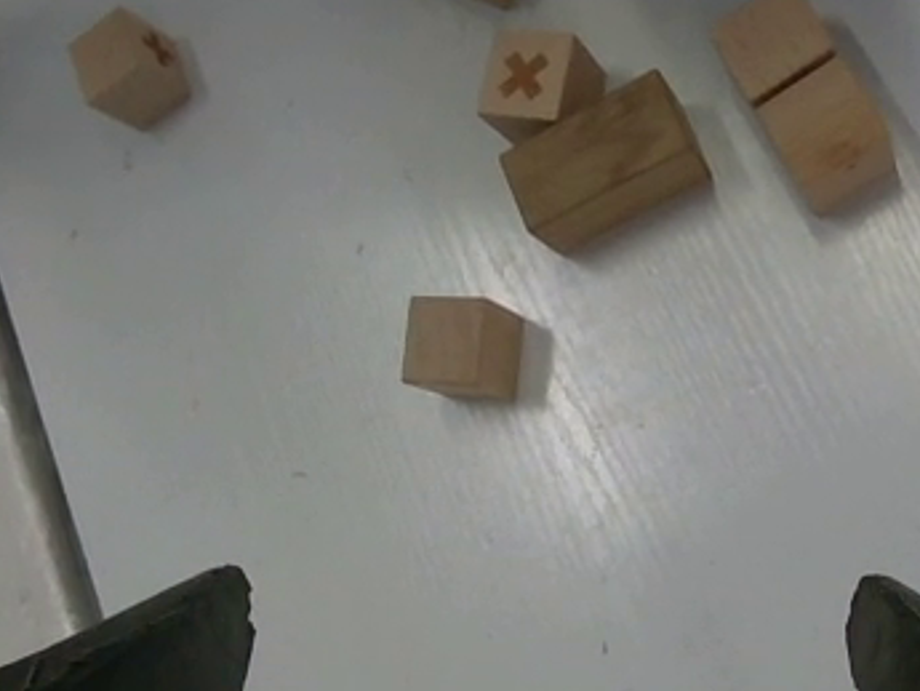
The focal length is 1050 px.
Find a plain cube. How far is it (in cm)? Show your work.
Location: (132, 78)
Edges: (89, 100), (171, 40)
Size in pixels = √((171 - 89)² + (100 - 40)²) = 102 px
Physical size ≈ 4.3 cm
Distance from the camera = focal length × physical size / size in pixels = 1050 × 4.3 / 102 = 44.3 cm
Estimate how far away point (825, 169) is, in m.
0.31
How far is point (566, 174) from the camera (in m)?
0.34
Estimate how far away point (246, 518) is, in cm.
40.7
